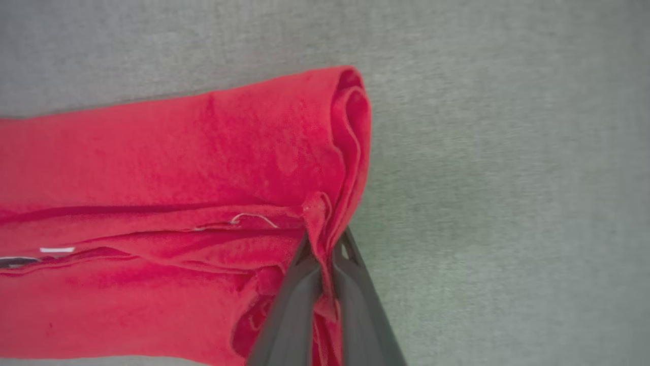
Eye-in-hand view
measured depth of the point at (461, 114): 4.7 inches.
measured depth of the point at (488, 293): 5.1 inches.
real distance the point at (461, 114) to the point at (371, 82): 1.8 inches.
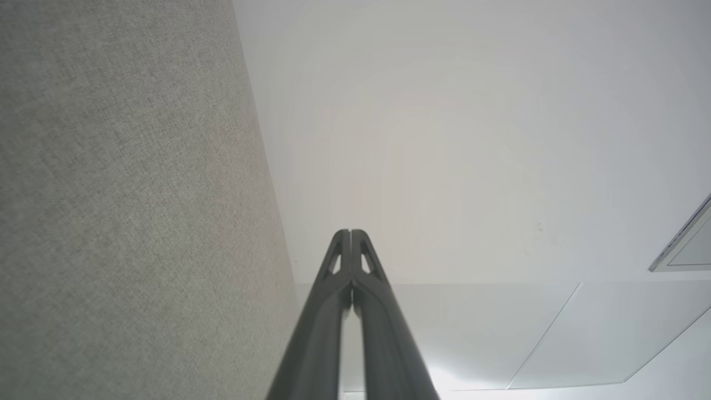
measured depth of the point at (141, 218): 6.6 inches.
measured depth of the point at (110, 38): 5.7 inches.
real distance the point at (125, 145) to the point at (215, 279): 5.3 inches.
